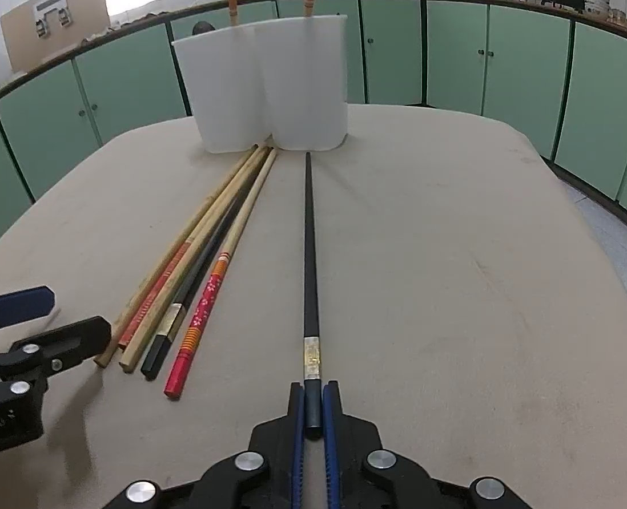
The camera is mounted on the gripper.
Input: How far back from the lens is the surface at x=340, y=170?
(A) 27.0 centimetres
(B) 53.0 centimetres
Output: A
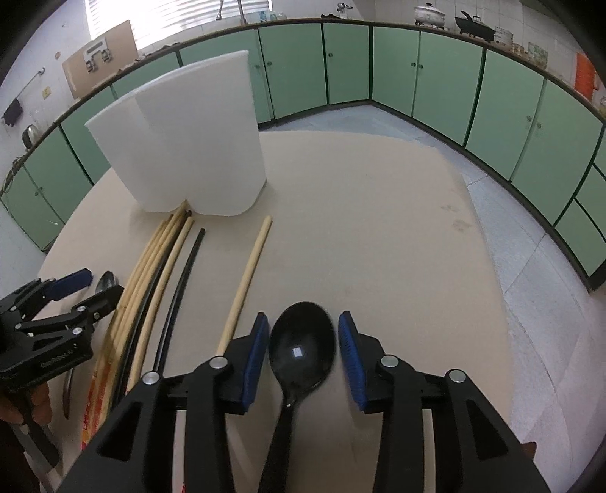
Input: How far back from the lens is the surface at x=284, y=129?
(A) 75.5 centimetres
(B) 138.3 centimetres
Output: B
